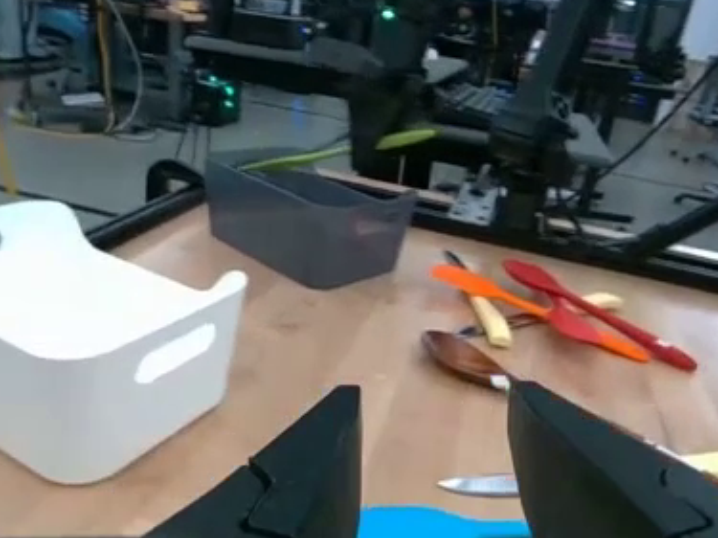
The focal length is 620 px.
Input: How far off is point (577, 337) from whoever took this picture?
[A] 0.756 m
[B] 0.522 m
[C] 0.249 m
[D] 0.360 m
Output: [B] 0.522 m
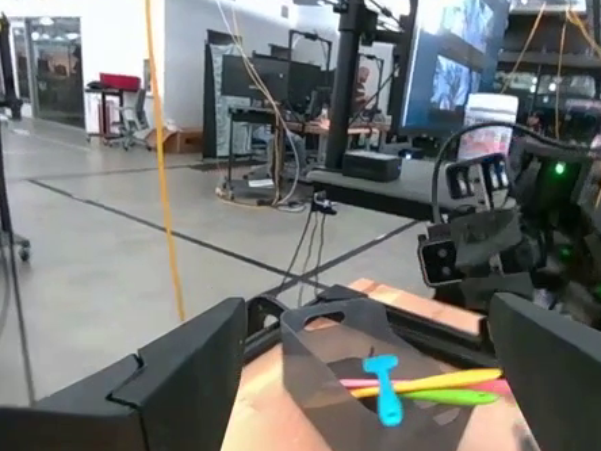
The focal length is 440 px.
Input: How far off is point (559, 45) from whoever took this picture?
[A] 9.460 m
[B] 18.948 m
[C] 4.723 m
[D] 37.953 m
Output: [C] 4.723 m
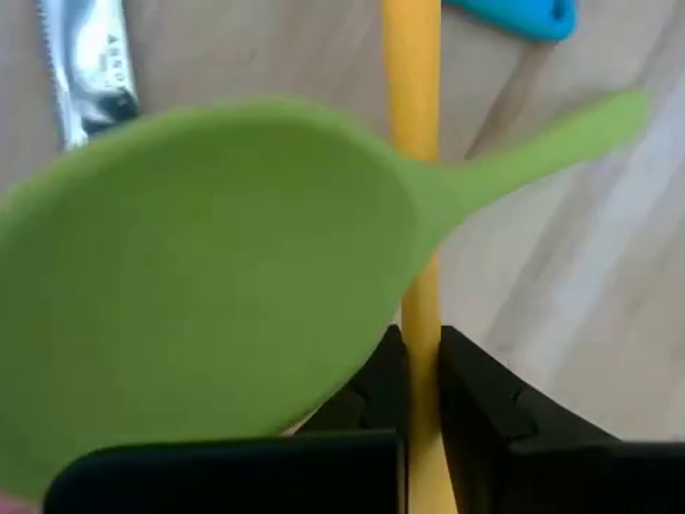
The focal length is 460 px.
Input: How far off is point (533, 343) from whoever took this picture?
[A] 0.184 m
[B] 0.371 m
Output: [A] 0.184 m
